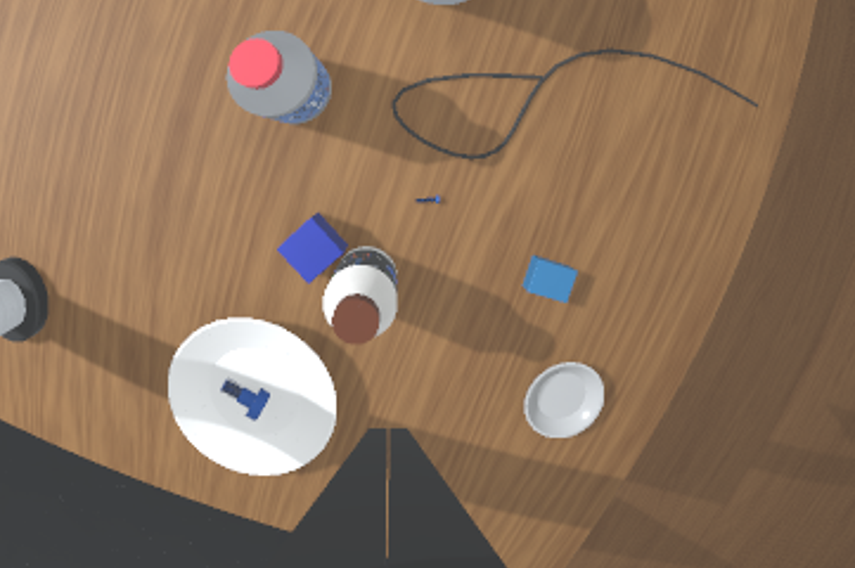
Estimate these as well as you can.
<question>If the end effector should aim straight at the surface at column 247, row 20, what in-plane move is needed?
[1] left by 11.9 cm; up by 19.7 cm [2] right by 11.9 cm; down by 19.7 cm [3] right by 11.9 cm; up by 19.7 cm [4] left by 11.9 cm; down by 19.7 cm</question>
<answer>1</answer>
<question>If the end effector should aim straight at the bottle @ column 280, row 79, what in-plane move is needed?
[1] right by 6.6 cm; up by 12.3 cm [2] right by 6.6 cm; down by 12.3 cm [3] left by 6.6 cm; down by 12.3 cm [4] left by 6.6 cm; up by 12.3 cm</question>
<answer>4</answer>
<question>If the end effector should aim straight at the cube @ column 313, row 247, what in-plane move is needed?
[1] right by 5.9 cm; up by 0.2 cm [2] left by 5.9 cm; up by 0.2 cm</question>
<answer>2</answer>
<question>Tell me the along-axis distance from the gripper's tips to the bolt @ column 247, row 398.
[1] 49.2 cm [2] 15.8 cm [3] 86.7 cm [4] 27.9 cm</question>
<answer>4</answer>
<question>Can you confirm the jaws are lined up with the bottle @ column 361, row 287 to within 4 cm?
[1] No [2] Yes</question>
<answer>2</answer>
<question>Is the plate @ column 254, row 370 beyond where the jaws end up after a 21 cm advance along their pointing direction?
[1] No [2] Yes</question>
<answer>2</answer>
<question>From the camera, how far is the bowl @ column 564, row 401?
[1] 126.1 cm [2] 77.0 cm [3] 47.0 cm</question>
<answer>3</answer>
